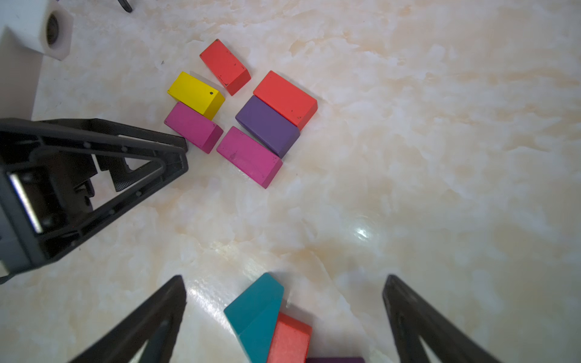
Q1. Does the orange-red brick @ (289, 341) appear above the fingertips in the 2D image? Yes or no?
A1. No.

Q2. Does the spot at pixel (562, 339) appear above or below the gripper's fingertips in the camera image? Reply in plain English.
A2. In the camera image, the spot at pixel (562, 339) is below the gripper's fingertips.

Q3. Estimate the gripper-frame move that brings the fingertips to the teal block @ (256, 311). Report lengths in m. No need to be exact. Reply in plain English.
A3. The hand-frame displacement from the fingertips to the teal block @ (256, 311) is 0.02 meters to the left, 0.06 meters down and 0.02 meters forward.

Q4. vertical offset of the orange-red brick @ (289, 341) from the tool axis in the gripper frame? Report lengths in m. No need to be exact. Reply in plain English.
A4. The gripper's vertical error to the orange-red brick @ (289, 341), expressed in its own frame, is 0.08 meters down.

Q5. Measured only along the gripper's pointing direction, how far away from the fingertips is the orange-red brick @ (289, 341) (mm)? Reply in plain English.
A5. The approach depth from the fingertips to the orange-red brick @ (289, 341) is about 17 millimeters.

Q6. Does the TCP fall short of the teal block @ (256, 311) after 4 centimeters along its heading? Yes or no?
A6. no

